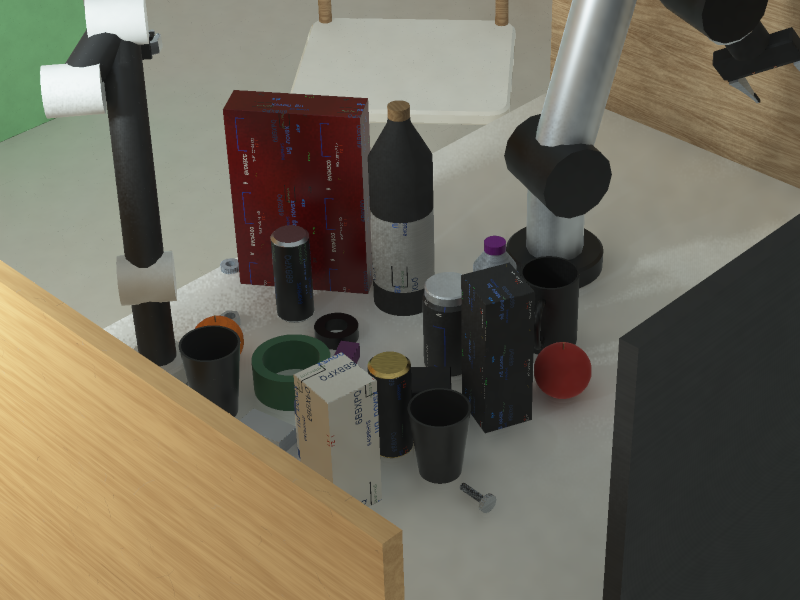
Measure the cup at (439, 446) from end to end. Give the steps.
Physical size ~ 11.6 cm
Opposite edges: (439, 388), (439, 483)
Size in pixels = 483 - 388 = 95 px
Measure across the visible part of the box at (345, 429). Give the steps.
Physical size ~ 9.7 cm
Opposite edges: (298, 432), (378, 428)
Size in pixels = sqrt((378 - 298)**2 + (432 - 428)**2) = 80 px
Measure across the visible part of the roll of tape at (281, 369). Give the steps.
Physical size ~ 11.0 cm
Opposite edges: (260, 400), (305, 335)
Size in pixels = sqrt((305 - 260)**2 + (400 - 335)**2) = 79 px
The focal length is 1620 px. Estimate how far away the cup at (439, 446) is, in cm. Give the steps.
Distance from the camera = focal length * physical size / size in pixels = 1620 * 11.6 / 95 = 197.8 cm
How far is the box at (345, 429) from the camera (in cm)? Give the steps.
Distance from the camera = focal length * physical size / size in pixels = 1620 * 9.7 / 80 = 196.4 cm
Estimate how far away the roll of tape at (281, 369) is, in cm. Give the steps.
Distance from the camera = focal length * physical size / size in pixels = 1620 * 11.0 / 79 = 225.6 cm
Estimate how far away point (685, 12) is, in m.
2.205
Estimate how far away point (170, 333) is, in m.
2.125
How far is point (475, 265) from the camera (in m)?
2.207
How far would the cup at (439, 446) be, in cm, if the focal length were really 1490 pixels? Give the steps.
Distance from the camera = focal length * physical size / size in pixels = 1490 * 11.6 / 95 = 181.9 cm
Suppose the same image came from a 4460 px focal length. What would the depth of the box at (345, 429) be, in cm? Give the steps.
Distance from the camera = focal length * physical size / size in pixels = 4460 * 9.7 / 80 = 540.8 cm
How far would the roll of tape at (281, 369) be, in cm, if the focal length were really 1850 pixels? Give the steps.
Distance from the camera = focal length * physical size / size in pixels = 1850 * 11.0 / 79 = 257.6 cm
